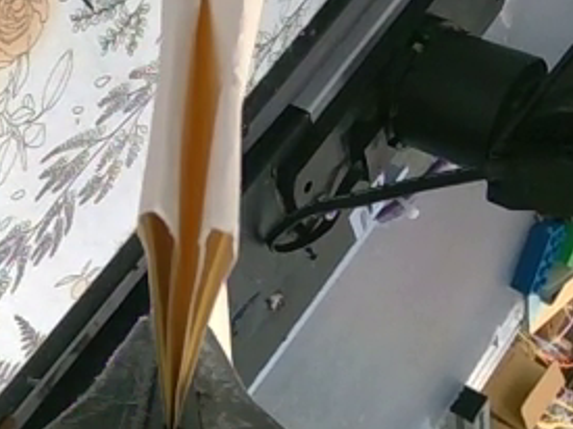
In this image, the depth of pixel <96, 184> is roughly 32 centimeters.
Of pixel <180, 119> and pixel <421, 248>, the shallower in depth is pixel <180, 119>.
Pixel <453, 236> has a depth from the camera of 66 centimeters.
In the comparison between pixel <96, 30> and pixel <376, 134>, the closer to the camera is pixel <96, 30>.
